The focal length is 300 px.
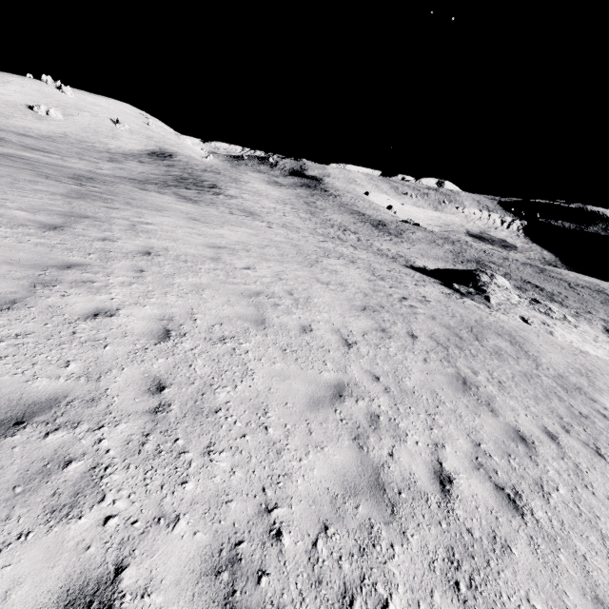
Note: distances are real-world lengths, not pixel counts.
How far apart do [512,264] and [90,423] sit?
66.2 meters

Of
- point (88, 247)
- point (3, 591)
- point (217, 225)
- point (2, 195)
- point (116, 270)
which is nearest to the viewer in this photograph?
point (3, 591)

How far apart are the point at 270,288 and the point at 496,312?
18503mm

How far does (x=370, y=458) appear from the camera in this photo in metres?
4.23

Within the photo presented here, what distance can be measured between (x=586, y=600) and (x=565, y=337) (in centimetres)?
2273

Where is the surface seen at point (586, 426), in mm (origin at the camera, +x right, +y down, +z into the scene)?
(7246, 3140, 7820)

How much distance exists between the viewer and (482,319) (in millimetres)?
16812

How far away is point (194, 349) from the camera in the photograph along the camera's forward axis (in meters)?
5.11

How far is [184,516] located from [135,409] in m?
1.42

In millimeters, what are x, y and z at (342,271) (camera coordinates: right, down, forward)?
(1955, -1707, 15836)

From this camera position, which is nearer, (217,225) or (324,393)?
(324,393)

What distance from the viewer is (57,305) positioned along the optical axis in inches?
192

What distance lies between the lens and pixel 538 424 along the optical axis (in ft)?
22.8

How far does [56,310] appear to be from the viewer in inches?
188

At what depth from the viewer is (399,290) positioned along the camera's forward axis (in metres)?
16.4

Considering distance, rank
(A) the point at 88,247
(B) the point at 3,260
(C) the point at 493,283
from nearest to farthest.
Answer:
(B) the point at 3,260 < (A) the point at 88,247 < (C) the point at 493,283

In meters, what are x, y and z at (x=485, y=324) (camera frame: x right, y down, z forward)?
(9.42, 1.01, 15.82)

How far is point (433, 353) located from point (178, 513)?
26.0ft

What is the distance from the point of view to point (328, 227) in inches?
1852

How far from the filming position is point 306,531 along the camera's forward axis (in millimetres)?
3021

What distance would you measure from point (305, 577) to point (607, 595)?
3.73m

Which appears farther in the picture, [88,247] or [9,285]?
[88,247]

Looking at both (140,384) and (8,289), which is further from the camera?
(8,289)
